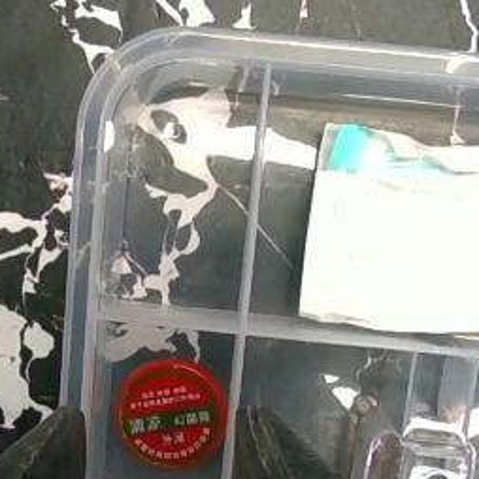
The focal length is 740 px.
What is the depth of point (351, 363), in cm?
17.6
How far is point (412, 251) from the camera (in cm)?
15.6
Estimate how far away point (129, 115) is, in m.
0.170
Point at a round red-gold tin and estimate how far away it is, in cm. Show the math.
Position in the image: (170, 406)
Edges: (171, 359), (171, 468)
Span in pixels = 468 − 359 = 109 px
Physical span ≈ 2.6 cm
Distance from the camera = focal length × physical span / span in pixels = 740 × 2.6 / 109 = 17.7 cm
